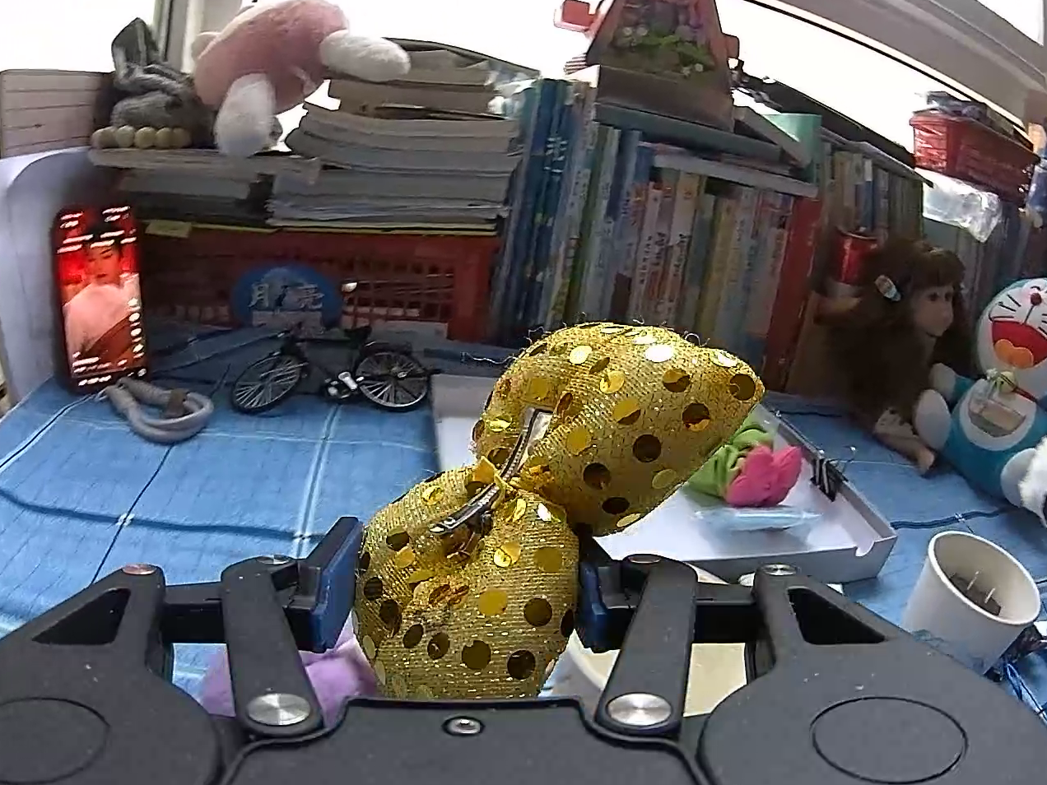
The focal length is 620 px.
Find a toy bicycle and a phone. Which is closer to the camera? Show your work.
Toy bicycle: pixel (382, 374), depth: about 53.1 cm
Phone: pixel (94, 244), depth: about 46.2 cm
Compare the depths: 46.2 < 53.1
Closer to the camera: phone
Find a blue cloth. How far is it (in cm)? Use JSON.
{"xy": [62, 497], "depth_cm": 32.9}
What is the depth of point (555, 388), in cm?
13.5
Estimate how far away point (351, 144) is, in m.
0.500
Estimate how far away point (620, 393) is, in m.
0.122
